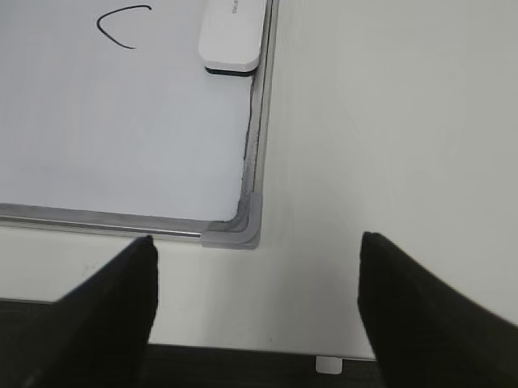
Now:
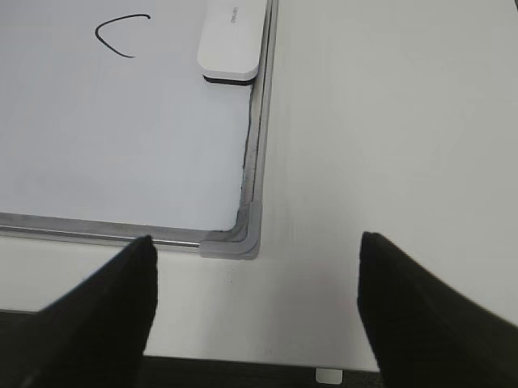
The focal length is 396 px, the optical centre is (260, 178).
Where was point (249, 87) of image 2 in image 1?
[250, 78]
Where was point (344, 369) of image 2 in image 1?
[344, 358]
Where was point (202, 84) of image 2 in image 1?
[204, 76]
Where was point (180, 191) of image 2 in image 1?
[182, 183]
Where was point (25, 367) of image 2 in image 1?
on the gripper
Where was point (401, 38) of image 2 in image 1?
[404, 26]
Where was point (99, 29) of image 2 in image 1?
[101, 20]
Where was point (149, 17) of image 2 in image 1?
[150, 8]
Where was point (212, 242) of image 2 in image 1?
[213, 232]
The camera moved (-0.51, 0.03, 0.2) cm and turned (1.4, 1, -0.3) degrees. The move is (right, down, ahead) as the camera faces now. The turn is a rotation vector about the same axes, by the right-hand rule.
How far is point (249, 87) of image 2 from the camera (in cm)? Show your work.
Match in image 1: (250, 78)
Lens distortion: small
Corrected for the turn = (250, 78) rotated by (-1.4, -1, 0.3) degrees = (244, 88)
Parallax in x = 244 - 249 = -5 px, too small to triangulate
Estimated depth ≈ 40.0 cm
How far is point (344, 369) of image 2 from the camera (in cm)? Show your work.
Match in image 1: (344, 358)
Lens distortion: small
Corrected for the turn = (344, 358) rotated by (-1.4, -1, 0.3) degrees = (337, 370)
Parallax in x = 337 - 344 = -7 px, too small to triangulate
Estimated depth ≈ 29.2 cm
